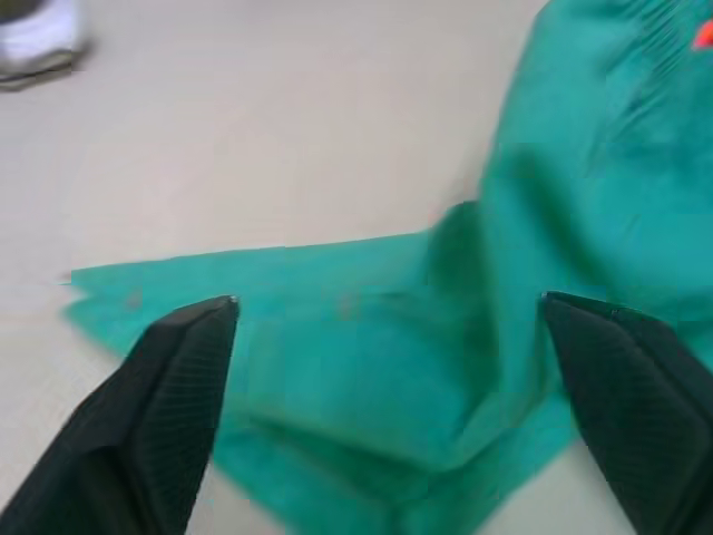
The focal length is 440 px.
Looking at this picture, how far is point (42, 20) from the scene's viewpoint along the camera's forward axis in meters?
0.36

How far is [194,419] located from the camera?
75 millimetres

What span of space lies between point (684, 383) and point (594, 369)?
0.02 meters

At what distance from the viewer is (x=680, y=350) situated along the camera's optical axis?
0.07 metres

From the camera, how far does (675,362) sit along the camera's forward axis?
0.214 ft

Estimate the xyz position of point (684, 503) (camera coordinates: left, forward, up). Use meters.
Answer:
(-0.045, 0.061, -0.033)

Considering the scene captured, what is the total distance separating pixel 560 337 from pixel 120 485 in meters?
0.09

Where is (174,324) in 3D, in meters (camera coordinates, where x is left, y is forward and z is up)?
(0.032, 0.078, -0.010)

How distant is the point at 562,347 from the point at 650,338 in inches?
0.92

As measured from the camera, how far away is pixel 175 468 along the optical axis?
0.223ft

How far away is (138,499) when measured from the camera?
61mm

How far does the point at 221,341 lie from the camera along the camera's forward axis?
0.09 metres

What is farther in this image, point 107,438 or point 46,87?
point 46,87

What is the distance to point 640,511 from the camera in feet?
0.23

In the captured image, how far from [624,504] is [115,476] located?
79 mm

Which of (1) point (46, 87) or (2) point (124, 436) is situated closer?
(2) point (124, 436)

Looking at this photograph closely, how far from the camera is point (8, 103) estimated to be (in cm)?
34.8

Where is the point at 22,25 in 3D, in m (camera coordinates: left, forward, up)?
(0.274, 0.356, 0.200)

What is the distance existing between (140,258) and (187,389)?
18.1cm

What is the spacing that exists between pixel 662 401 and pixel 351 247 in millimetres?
152
